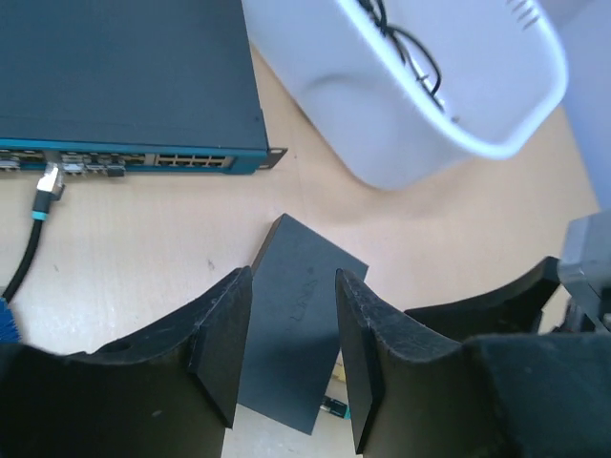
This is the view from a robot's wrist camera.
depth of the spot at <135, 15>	303 mm
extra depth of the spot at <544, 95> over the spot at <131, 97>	108 mm
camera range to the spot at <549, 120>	660 mm
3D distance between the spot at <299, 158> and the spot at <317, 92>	68 mm
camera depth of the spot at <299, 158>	389 mm
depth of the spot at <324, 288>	332 mm
